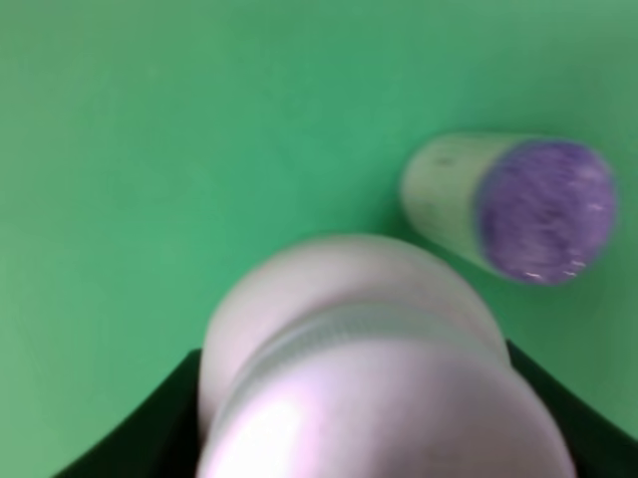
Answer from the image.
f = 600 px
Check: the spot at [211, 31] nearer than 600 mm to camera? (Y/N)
Y

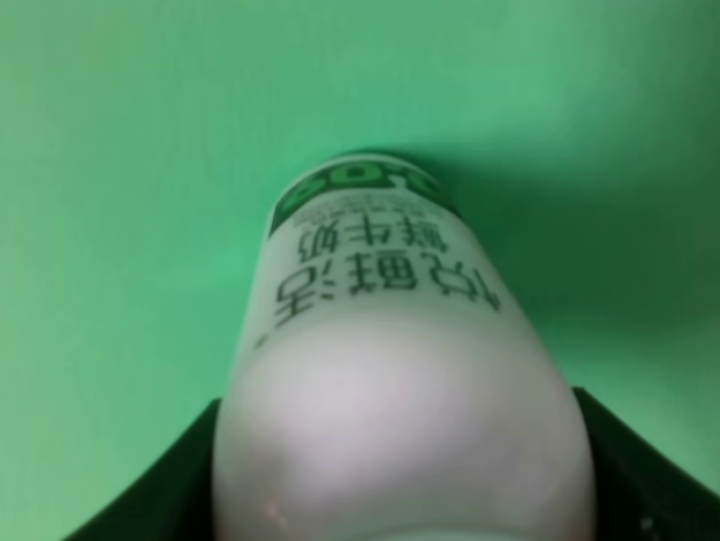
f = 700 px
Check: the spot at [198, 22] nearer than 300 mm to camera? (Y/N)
Y

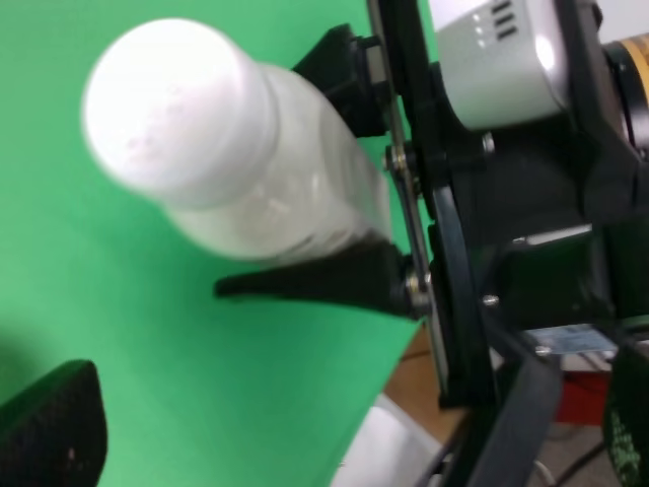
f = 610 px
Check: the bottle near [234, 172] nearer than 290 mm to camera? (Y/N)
Y

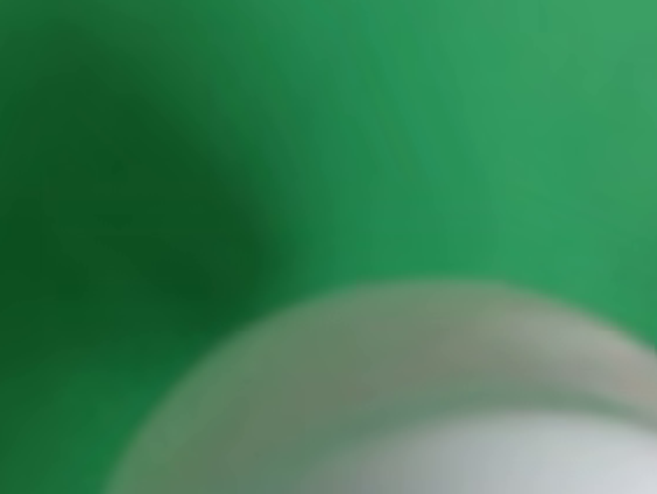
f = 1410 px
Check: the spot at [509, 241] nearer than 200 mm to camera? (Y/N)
N

